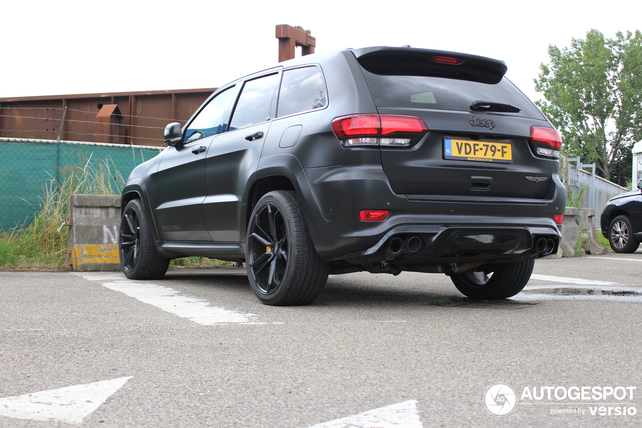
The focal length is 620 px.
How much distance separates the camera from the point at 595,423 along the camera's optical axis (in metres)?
1.93

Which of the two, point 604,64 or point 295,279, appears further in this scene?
point 604,64

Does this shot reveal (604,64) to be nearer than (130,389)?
No

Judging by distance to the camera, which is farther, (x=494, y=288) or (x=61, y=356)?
(x=494, y=288)

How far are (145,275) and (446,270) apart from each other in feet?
10.8

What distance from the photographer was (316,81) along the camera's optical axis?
14.0 feet

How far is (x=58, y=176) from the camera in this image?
956 centimetres

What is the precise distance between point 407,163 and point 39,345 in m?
2.24

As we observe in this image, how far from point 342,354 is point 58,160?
8.29 meters

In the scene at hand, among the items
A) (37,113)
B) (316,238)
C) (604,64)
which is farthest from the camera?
(604,64)

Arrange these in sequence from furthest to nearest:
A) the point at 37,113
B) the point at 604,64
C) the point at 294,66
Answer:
1. the point at 604,64
2. the point at 37,113
3. the point at 294,66

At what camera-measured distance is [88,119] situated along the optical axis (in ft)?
54.2

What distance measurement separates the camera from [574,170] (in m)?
14.8

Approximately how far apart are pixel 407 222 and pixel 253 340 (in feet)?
3.88

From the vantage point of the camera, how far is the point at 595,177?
1727cm

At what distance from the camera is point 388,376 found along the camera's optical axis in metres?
2.46

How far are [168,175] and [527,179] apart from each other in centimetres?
330

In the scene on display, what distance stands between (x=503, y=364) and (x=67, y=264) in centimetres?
603

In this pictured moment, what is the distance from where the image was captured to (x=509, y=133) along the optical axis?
4.03 metres

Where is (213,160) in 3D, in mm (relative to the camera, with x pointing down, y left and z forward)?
(-433, 874, 5078)

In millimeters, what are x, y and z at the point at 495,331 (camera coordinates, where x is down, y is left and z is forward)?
(631, -934, 3332)

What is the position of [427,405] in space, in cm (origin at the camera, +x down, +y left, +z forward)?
(65, -36, 211)

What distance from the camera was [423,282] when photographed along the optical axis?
6.32 meters
